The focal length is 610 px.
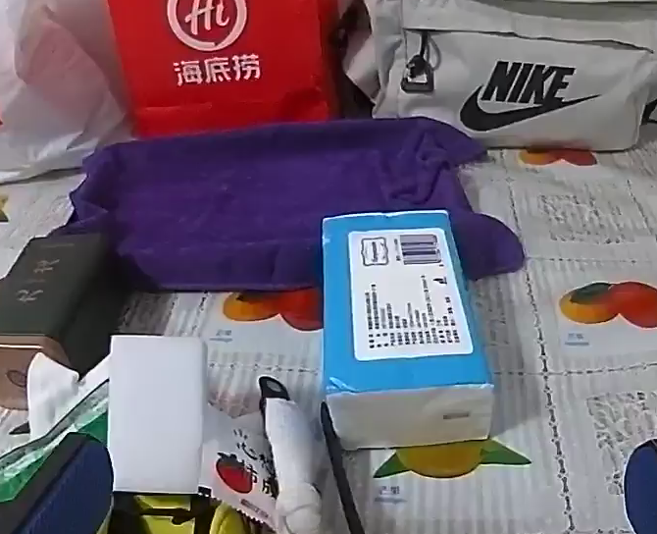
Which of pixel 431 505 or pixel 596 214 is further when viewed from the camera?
pixel 596 214

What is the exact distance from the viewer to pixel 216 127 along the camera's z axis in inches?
25.66

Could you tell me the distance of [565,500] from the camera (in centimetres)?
29.6

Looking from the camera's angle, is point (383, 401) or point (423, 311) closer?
point (383, 401)

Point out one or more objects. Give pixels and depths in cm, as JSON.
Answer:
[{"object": "black strap", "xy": [353, 512], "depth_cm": 29.5}, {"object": "blue tissue pack", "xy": [407, 326], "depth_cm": 33.6}, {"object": "small white sock", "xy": [294, 473], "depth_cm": 29.9}, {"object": "grey Nike bag", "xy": [525, 61], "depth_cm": 55.2}]

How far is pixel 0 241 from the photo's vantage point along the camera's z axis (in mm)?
555

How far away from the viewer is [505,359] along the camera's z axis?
0.39m

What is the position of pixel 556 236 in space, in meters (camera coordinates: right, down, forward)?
(0.192, -0.026, 0.485)

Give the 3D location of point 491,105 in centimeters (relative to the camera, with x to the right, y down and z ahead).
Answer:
(16.2, -16.2, 57.6)

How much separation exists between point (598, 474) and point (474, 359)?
102mm

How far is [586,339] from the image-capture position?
0.39 metres

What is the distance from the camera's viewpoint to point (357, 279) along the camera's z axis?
0.37 m

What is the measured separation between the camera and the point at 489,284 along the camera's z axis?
446mm

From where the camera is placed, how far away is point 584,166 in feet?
1.89

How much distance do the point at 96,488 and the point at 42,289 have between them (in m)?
0.33

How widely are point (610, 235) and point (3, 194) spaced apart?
645 millimetres

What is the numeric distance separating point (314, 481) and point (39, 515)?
23.9cm

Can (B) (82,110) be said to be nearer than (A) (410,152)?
No
